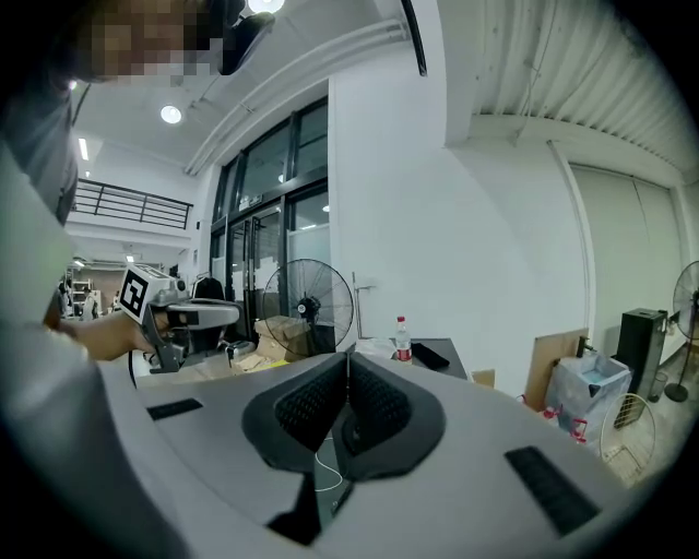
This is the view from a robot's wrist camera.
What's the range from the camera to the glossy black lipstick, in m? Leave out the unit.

no glossy black lipstick in view

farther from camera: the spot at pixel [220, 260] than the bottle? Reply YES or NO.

YES

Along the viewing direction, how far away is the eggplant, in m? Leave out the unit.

eggplant not visible

